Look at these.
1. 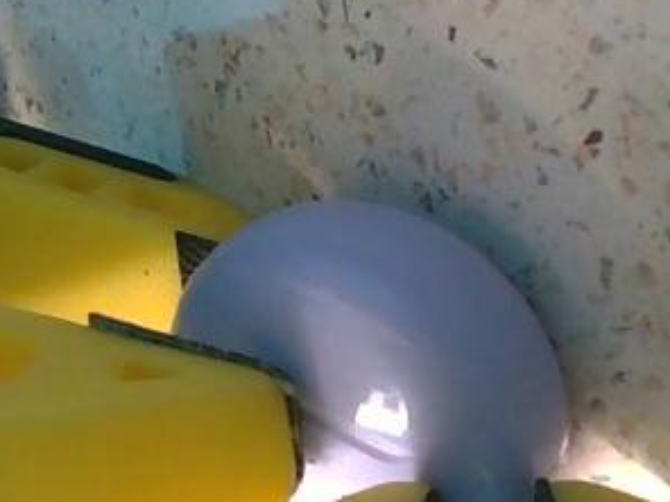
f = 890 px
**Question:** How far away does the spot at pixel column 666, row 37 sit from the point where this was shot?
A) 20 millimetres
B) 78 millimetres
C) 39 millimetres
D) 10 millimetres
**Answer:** B

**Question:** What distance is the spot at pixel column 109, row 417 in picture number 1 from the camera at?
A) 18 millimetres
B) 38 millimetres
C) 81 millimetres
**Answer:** C

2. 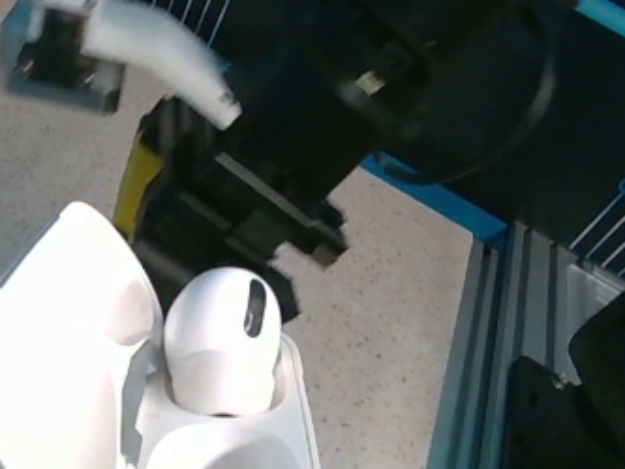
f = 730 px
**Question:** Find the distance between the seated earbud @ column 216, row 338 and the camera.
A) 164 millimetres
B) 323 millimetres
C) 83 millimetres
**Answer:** C

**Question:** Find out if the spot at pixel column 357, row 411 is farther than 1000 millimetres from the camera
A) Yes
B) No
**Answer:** B

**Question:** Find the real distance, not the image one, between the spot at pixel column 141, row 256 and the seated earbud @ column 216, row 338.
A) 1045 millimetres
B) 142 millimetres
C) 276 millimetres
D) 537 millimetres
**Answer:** B

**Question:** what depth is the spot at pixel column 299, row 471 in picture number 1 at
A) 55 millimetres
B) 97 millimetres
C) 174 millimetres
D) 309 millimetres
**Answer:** B

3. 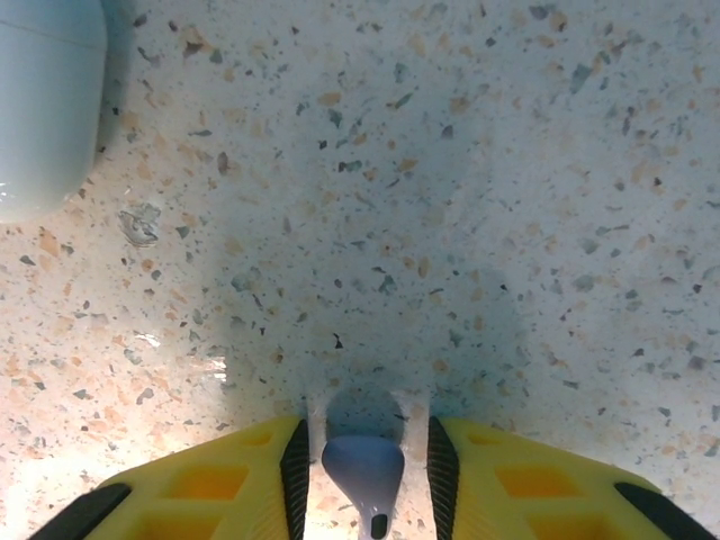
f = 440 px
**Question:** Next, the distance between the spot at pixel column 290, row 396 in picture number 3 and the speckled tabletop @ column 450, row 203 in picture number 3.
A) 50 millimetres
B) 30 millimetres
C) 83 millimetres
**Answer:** A

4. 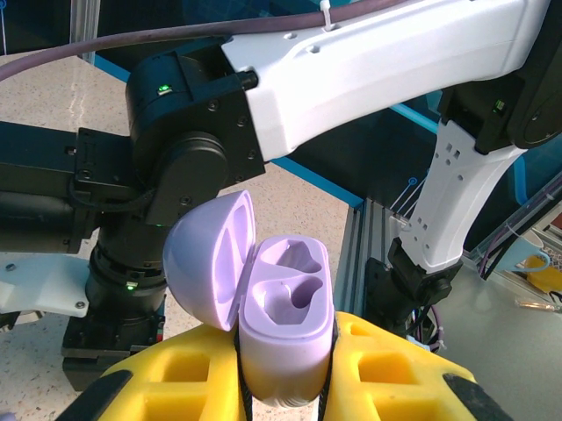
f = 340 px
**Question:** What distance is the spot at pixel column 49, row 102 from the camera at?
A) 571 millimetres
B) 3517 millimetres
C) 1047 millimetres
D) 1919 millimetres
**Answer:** A

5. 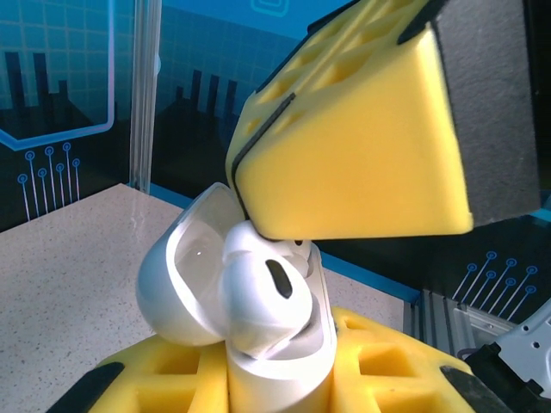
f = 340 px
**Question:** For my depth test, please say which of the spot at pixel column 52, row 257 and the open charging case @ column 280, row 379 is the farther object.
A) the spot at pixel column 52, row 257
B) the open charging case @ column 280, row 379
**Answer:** A

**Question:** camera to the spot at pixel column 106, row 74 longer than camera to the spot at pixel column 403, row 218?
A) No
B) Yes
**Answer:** B

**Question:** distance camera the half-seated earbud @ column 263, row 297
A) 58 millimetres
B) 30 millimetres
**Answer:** A

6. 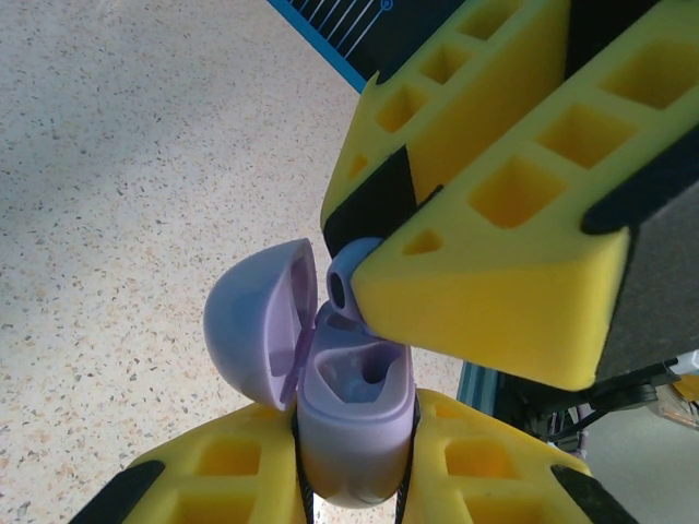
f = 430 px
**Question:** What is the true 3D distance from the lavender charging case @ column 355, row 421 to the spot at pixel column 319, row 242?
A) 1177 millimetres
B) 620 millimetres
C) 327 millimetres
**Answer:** C

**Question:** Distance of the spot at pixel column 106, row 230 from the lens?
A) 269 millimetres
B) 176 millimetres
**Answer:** A

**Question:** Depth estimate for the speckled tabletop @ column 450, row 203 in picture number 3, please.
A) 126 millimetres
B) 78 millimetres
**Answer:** B

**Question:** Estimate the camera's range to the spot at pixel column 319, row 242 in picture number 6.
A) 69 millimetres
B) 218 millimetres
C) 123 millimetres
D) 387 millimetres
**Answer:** D

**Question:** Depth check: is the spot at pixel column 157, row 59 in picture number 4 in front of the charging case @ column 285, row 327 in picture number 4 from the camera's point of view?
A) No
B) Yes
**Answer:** A

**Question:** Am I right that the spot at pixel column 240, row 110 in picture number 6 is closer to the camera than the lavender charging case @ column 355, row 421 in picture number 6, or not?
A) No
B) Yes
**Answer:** A

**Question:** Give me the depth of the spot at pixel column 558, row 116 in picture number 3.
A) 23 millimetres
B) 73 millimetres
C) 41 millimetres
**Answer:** B

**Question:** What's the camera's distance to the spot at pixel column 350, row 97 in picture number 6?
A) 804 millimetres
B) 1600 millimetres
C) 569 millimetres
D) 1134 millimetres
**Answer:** C

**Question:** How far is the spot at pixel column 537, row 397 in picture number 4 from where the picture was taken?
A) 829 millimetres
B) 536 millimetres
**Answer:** B

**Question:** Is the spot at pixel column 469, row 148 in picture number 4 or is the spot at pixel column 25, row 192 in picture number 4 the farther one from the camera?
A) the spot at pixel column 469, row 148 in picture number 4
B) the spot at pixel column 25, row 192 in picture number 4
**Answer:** A

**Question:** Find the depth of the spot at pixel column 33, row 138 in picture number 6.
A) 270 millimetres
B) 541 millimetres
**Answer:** A

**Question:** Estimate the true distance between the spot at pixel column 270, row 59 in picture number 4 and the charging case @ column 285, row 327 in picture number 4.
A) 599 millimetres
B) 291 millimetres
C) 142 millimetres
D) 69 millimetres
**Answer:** C

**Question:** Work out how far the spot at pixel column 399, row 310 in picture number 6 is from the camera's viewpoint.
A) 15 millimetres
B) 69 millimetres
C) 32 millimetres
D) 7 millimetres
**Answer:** B

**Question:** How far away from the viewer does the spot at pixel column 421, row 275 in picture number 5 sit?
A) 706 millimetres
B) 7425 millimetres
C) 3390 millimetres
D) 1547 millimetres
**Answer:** A

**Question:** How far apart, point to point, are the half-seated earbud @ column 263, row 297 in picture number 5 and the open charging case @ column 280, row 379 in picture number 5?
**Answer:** 14 millimetres

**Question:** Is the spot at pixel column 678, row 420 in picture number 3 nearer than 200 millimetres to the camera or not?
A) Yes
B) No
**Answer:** A

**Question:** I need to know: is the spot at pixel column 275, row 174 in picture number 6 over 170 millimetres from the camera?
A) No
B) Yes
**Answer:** B

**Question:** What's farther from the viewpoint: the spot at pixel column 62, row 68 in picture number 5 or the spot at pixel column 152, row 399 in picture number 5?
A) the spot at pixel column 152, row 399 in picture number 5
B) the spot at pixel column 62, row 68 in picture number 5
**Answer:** B

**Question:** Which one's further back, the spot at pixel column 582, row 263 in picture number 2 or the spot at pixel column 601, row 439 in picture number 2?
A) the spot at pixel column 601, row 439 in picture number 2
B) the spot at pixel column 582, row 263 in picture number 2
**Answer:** B

